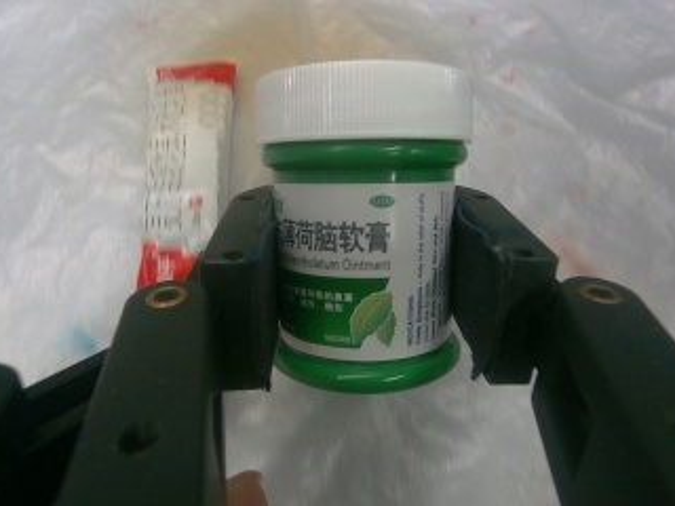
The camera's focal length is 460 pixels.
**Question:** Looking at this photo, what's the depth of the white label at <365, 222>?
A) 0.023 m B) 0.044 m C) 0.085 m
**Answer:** C)

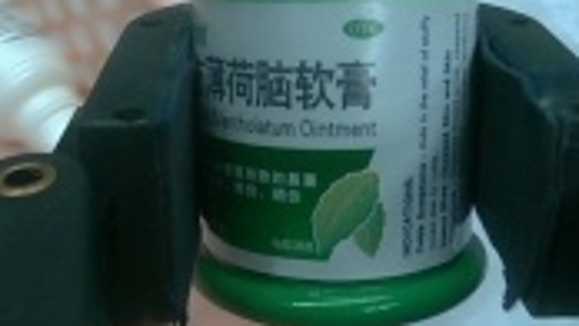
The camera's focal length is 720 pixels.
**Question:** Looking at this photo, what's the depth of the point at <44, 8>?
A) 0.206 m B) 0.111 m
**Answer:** A)

